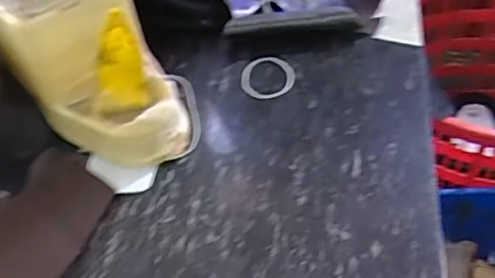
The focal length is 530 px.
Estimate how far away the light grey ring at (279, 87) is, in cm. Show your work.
Opposite edges: (240, 78), (296, 78)
Physical span ~ 5.6 cm
Span in the image = 296 - 240 = 56 px
Depth = focal length * physical span / span in the image = 530 * 5.6 / 56 = 53.0 cm
